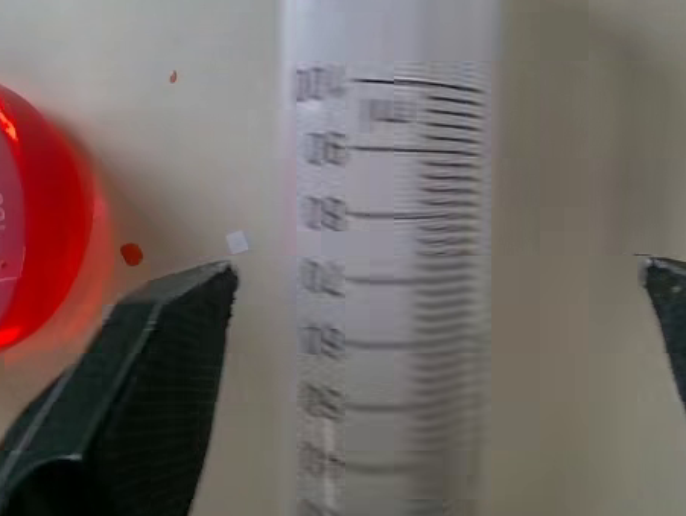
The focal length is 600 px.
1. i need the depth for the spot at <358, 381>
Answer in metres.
0.090 m.
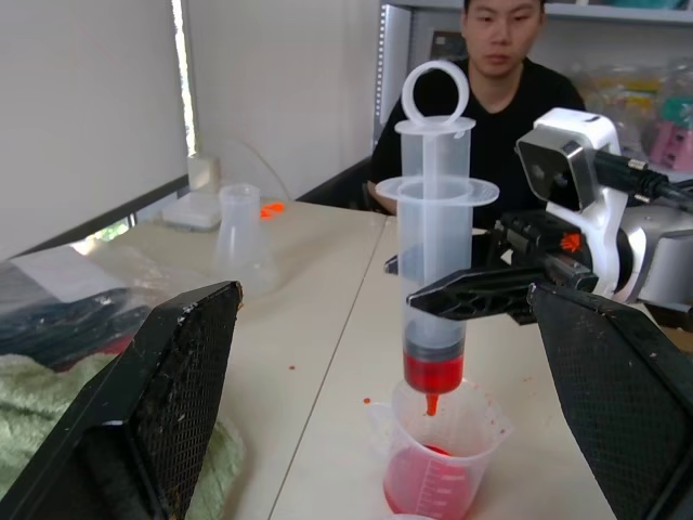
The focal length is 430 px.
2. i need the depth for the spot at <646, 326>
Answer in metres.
0.069 m.
